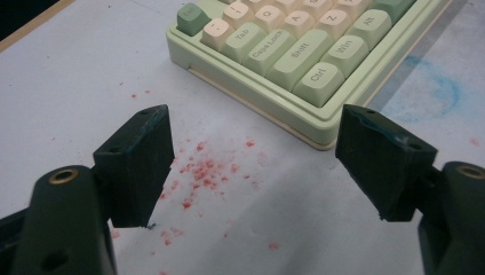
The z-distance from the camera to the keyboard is 134 millimeters.
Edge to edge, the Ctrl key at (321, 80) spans 22 millimeters.
